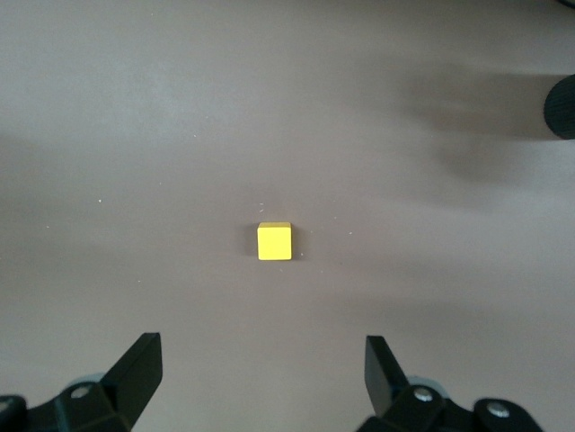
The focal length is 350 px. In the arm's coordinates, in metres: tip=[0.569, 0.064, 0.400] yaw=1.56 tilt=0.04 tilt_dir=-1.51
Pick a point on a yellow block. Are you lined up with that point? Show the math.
Yellow block: pixel (274, 234)
Where the gripper would land: (289, 228)
Gap right in the image ~ -0.023 m
Gap up in the image ~ -0.008 m
Image right, in the arm's axes = (cos(yaw), sin(yaw)) = (cos(1.56), sin(1.56)) = (0.011, 1.000)
Image up, in the arm's axes = (-sin(yaw), cos(yaw)) = (-1.000, 0.011)
Move = gap right * image right + gap up * image up = -0.023 * (0.011, 1.000) + (-0.008) * (-1.000, 0.011) = (0.008, -0.023) m
Goal = tip + move = (0.569, 0.064) + (0.008, -0.023) = (0.577, 0.041) m
Distance to move = sqrt(0.008**2 + (-0.023)**2) = 0.024 m
Lined up (within 0.02 m)? 0.024 >= 0.02, so no
